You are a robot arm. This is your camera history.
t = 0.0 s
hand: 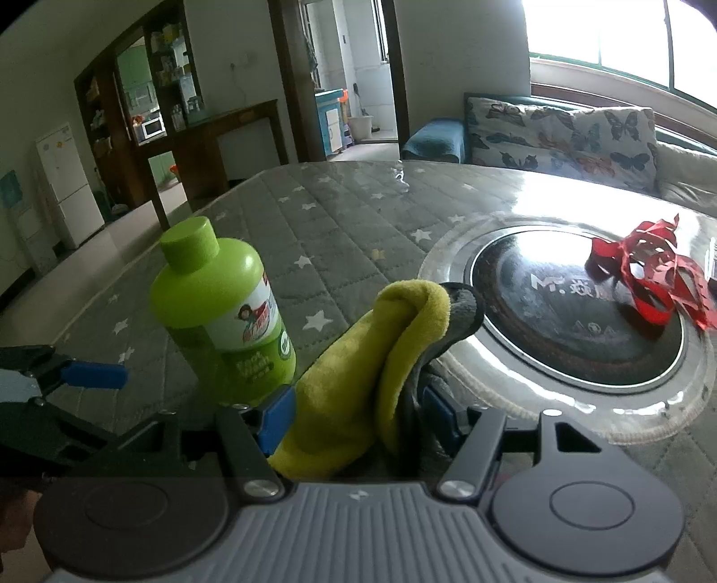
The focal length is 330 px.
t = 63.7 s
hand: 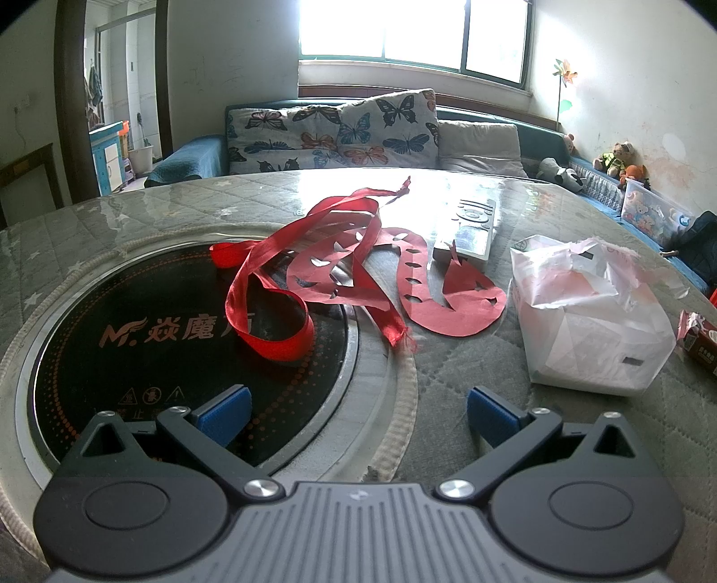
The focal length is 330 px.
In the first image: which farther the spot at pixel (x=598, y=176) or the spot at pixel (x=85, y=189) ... the spot at pixel (x=85, y=189)
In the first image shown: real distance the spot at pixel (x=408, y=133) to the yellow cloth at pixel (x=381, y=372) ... 203.1 centimetres
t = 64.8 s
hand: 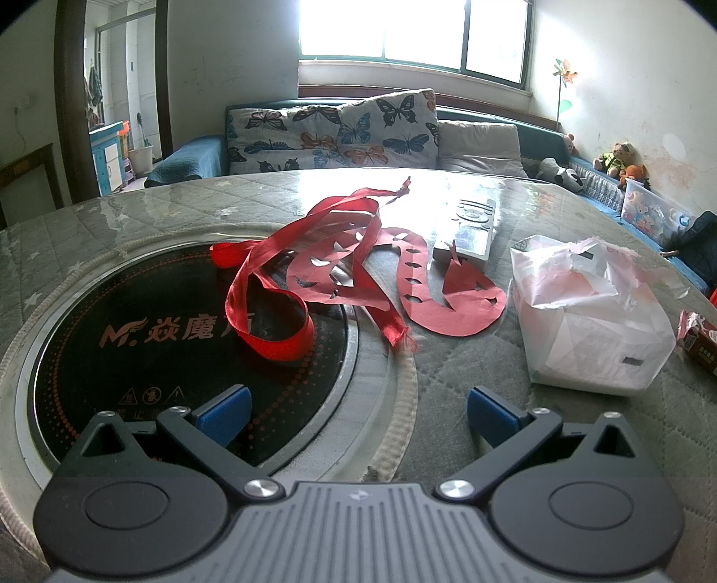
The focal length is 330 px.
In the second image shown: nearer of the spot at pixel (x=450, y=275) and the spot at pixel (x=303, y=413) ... the spot at pixel (x=303, y=413)
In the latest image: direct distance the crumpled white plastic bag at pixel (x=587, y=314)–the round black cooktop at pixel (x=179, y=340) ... 21.6 centimetres
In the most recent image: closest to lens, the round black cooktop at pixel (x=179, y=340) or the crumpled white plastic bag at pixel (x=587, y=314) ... the crumpled white plastic bag
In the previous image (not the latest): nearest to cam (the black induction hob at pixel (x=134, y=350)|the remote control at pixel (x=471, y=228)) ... the black induction hob
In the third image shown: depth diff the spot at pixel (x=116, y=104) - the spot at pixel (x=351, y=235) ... 218.5 centimetres
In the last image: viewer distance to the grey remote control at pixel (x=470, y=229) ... 26.6 centimetres
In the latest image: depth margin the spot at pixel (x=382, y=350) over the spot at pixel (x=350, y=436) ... 4.2 centimetres
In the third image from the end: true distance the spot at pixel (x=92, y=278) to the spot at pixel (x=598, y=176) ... 348.4 centimetres
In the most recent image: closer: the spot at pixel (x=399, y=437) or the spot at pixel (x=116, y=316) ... the spot at pixel (x=399, y=437)
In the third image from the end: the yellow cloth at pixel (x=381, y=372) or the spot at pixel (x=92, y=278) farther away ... the spot at pixel (x=92, y=278)
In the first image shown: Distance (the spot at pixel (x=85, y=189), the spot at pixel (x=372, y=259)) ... 387.6 centimetres
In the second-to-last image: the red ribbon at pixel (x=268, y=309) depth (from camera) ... 20.1 centimetres
